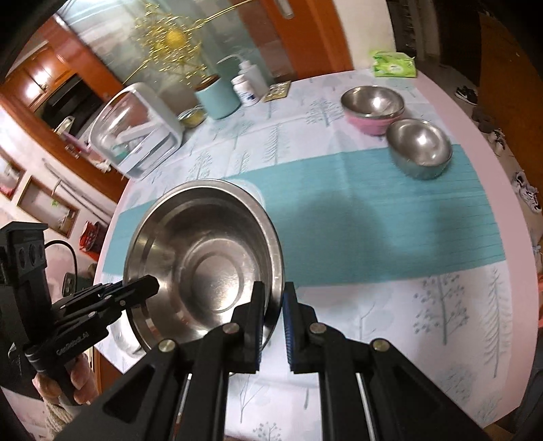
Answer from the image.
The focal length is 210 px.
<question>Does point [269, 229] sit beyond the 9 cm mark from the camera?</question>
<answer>yes</answer>
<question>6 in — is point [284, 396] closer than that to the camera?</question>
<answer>no</answer>
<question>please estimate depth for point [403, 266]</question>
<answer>roughly 22.6 cm</answer>
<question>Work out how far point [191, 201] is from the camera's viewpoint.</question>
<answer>roughly 16.6 cm</answer>
